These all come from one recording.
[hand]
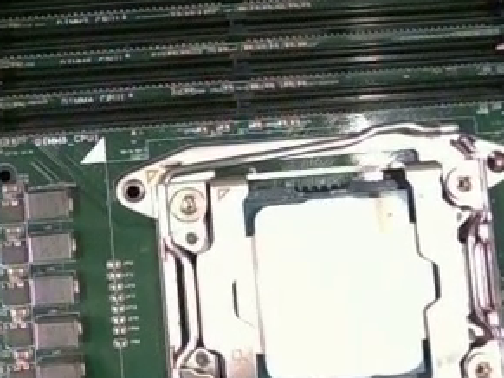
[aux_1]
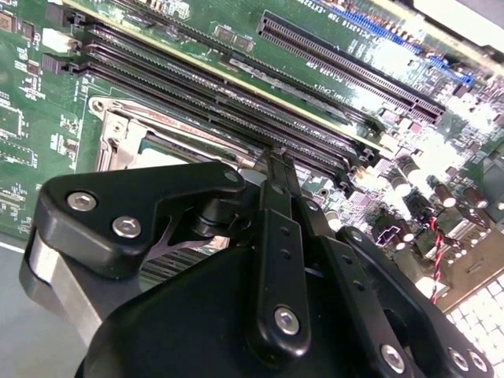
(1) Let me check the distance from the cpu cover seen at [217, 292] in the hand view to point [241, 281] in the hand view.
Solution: 0.006 metres
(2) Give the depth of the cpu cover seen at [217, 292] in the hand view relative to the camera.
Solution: 0.167 metres
